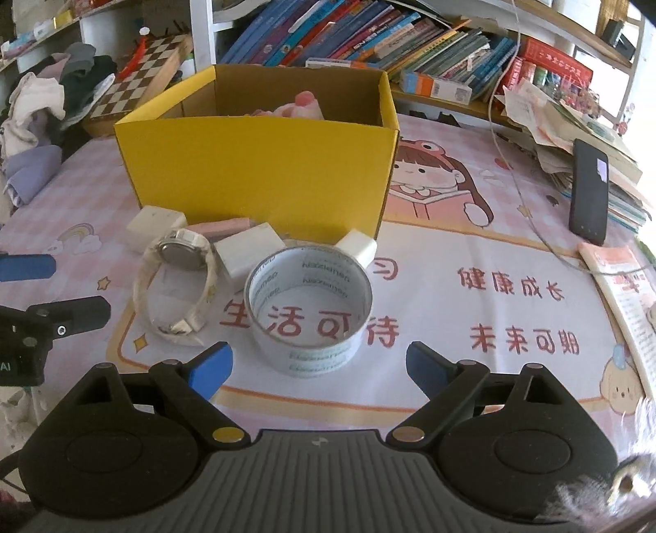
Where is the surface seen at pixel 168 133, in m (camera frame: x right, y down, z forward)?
(-0.119, -0.111, 0.204)

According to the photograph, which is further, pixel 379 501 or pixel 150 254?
pixel 150 254

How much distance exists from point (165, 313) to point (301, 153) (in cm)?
16.2

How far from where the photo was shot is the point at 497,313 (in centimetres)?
23.6

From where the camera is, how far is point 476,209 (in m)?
0.33

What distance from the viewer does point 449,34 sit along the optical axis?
1.421 ft

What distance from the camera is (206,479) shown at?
42 millimetres

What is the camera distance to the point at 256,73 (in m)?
0.34

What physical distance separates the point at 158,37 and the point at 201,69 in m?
0.19

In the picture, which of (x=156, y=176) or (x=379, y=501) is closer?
(x=379, y=501)

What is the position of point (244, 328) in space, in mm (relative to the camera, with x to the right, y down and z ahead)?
(-55, 40, 219)

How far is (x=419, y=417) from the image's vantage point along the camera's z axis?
0.206 feet

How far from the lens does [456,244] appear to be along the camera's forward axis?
28.8 cm

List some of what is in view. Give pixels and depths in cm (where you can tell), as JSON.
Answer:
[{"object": "cream wristwatch", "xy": [181, 283], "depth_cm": 24.1}, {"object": "pink eraser", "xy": [224, 228], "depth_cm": 25.3}, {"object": "white cube", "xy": [246, 256], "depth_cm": 23.0}, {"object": "booklet", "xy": [627, 304]}, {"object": "yellow cardboard box", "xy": [263, 172], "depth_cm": 22.6}, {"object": "black phone", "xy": [588, 191]}]

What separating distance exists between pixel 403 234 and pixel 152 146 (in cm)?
24.6

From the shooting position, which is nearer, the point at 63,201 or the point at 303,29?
the point at 63,201

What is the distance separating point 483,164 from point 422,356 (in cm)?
42.7

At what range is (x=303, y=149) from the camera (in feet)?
0.68
